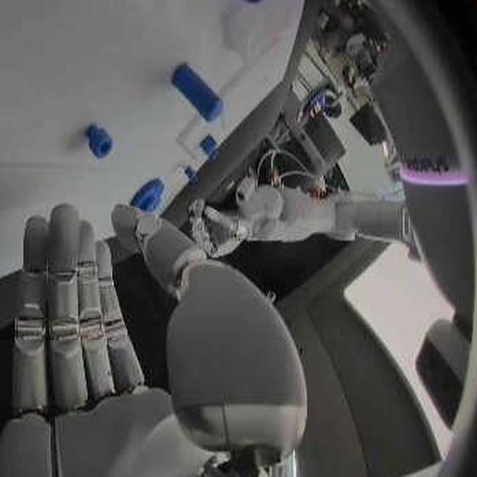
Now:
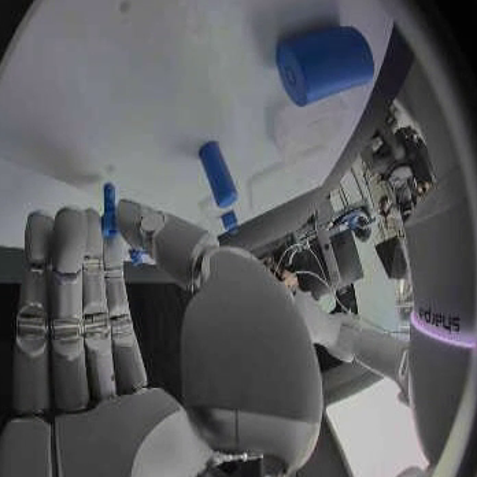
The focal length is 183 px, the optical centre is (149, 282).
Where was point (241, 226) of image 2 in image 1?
[220, 147]
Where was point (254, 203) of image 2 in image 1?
[226, 120]
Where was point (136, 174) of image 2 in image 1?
[116, 128]
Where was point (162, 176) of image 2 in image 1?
[140, 120]
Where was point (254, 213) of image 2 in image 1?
[228, 129]
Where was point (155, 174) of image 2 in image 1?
[134, 121]
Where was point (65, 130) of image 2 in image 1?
[38, 106]
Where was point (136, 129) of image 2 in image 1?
[108, 78]
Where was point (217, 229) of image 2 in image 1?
[199, 159]
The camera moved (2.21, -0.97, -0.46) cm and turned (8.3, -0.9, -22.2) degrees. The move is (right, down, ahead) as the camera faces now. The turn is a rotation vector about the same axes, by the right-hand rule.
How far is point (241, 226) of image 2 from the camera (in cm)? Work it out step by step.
Match in image 1: (220, 147)
Lens distortion: too large to triangulate
Estimated depth: about 36.5 cm
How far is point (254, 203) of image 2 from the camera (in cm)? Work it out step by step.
Match in image 1: (226, 120)
Lens distortion: too large to triangulate
Estimated depth: about 25.8 cm
